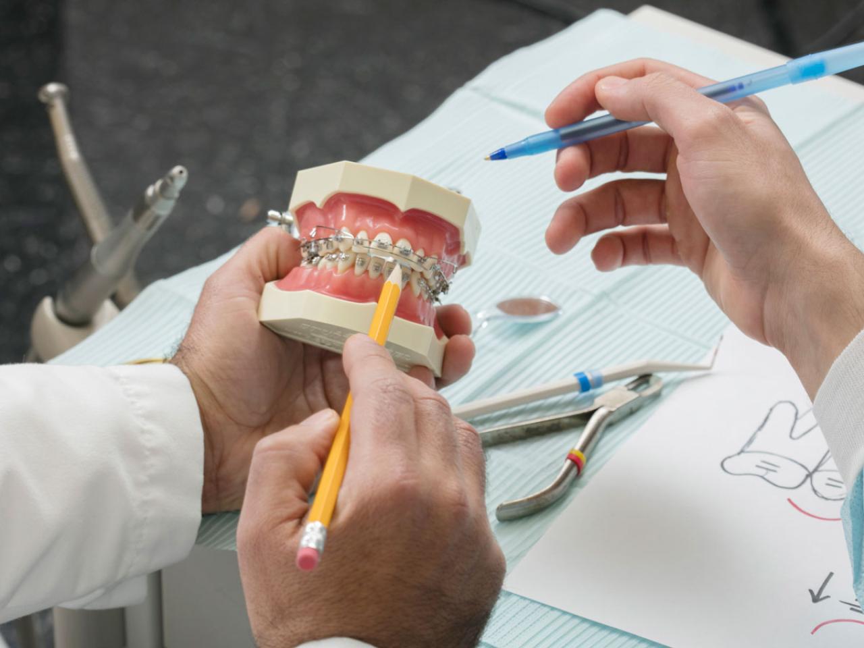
Guess how far the dental jaw model at (367, 255) is from the lens.
a) 0.72 m b) 1.22 m
a
Depth comparison between the yellow pencil at (344, 440) and the white coat cuff at (160, 477): which is farther?
a) the yellow pencil b) the white coat cuff
b
